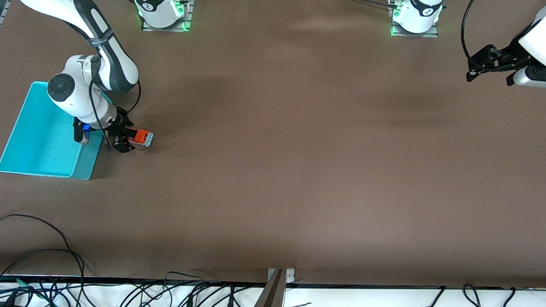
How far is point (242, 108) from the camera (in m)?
1.142
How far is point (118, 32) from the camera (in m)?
1.249
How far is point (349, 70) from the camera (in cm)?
118.9
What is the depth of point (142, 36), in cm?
124.0
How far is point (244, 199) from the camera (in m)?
1.034
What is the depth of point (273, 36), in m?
1.220
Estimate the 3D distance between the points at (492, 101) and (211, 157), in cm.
105.8
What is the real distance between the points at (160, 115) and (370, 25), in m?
0.898
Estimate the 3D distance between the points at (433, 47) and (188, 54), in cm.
97.4
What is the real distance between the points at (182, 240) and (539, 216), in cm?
118.1
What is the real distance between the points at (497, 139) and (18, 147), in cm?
167.0
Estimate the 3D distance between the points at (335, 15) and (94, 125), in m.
0.951
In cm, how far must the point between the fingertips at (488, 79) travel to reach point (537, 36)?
21.5
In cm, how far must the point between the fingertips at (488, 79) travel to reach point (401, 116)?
45.7
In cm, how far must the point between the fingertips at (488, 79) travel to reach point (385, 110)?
47.1
